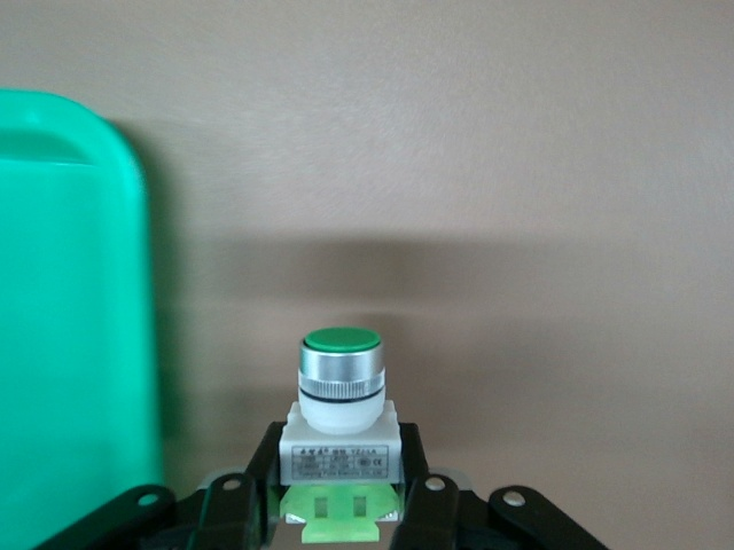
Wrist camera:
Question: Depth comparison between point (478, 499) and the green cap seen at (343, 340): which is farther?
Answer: As for point (478, 499) and the green cap seen at (343, 340), the farther away is the green cap seen at (343, 340).

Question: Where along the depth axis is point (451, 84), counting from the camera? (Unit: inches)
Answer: Measured from the camera, point (451, 84) is 7.6 in away.

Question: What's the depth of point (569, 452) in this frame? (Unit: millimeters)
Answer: The camera is separated from point (569, 452) by 227 mm.

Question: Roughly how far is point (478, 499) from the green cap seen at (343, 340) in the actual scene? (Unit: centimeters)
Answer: Point (478, 499) and the green cap seen at (343, 340) sit about 5.9 cm from each other.

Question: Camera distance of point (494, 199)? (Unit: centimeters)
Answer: Along the camera's viewing axis, point (494, 199) is 20.2 cm out.

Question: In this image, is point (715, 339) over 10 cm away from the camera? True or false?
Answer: True.

